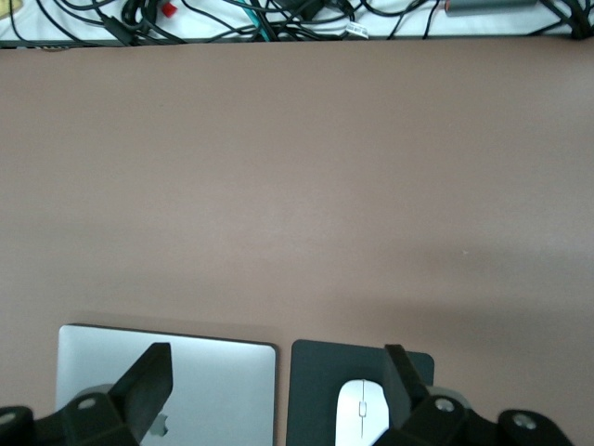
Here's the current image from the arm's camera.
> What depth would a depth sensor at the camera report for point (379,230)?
16in
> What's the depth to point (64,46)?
20in
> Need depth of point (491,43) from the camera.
16in
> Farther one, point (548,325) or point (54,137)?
point (54,137)
